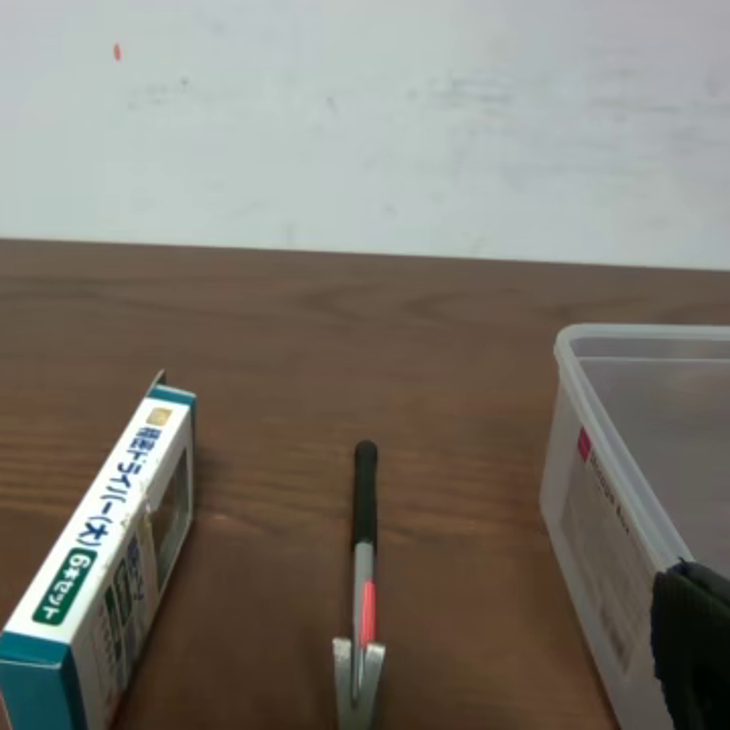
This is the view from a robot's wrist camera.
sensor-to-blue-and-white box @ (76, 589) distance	20 cm.
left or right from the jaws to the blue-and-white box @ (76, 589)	Left.
